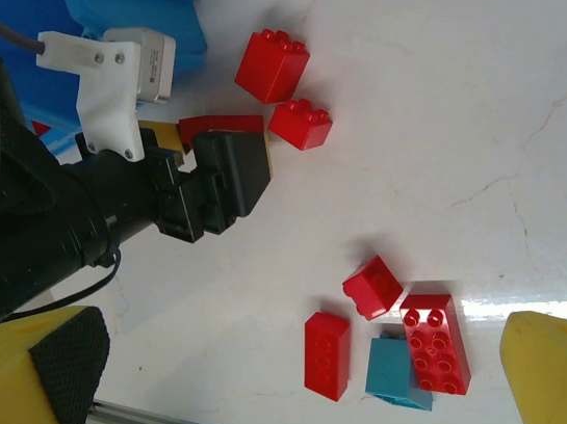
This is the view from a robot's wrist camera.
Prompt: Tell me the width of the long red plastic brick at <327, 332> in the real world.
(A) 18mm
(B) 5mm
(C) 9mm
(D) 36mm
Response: D

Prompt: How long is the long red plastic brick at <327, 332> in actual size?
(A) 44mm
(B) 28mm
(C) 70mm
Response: C

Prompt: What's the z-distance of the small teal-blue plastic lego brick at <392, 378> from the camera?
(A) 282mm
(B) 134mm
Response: A

